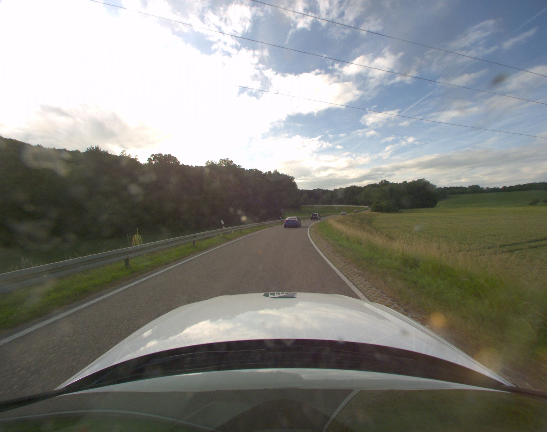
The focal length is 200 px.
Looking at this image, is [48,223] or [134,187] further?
[134,187]

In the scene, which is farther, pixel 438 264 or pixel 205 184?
pixel 205 184

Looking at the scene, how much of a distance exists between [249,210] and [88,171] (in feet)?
159

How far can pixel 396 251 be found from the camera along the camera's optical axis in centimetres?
747

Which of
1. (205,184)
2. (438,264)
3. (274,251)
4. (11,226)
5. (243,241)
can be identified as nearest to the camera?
(438,264)

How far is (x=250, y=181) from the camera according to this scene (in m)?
79.0

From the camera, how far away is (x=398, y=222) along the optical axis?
53.5 metres

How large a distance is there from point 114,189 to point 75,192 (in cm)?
755

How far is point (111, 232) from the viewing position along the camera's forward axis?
52070 millimetres

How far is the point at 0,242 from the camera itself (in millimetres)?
43364

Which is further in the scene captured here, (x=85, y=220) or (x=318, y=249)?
(x=85, y=220)

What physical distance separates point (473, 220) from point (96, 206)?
91968 millimetres

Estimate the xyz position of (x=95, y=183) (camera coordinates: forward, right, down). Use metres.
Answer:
(57.76, -51.27, -8.75)

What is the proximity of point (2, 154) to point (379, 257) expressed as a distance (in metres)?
80.4

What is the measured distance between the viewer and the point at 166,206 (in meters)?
70.0

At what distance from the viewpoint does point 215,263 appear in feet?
22.3

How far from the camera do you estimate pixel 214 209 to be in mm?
67581

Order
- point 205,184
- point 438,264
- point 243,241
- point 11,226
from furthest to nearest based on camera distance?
point 205,184 > point 11,226 > point 243,241 > point 438,264

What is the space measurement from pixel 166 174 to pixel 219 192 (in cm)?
1663

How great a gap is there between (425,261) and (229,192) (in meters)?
72.0

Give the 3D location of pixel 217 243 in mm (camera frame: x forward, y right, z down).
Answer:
(11578, -3390, 1610)

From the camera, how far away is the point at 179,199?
6240 cm

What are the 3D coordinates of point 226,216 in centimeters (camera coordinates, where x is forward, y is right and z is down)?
(7143, -1776, 72)
